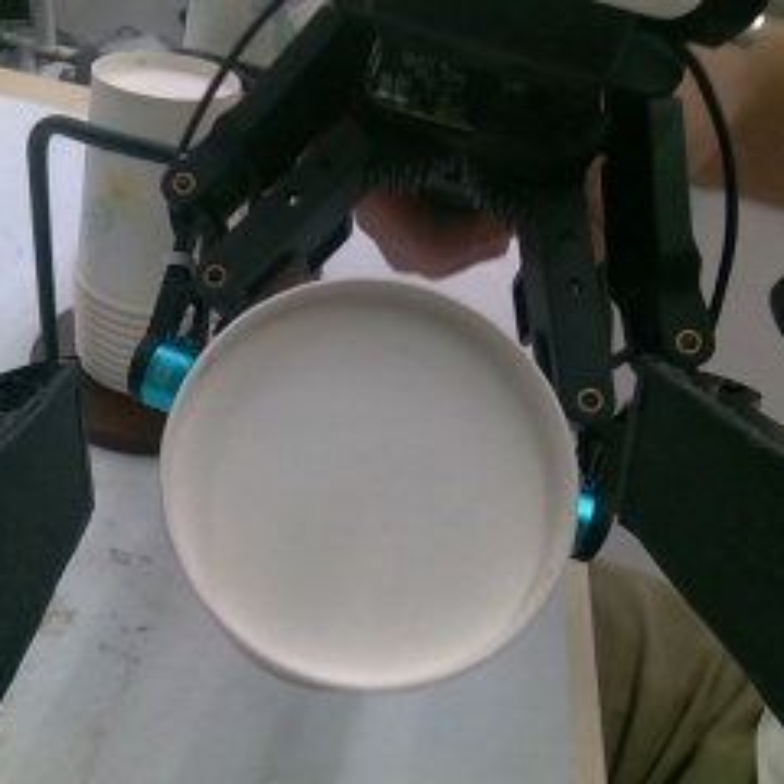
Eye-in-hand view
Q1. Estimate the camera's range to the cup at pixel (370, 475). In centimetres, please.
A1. 9

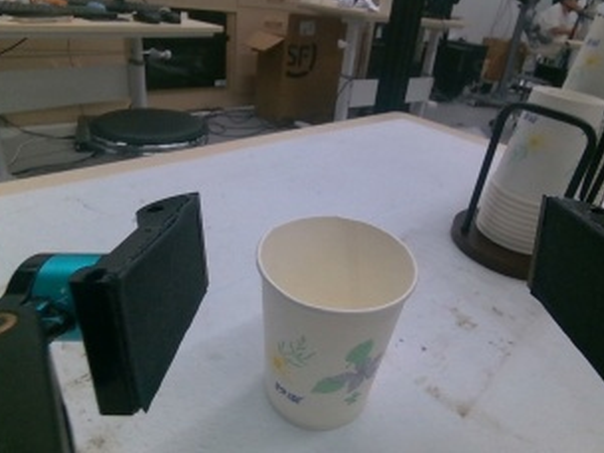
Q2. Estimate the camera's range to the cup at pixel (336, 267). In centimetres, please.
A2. 22

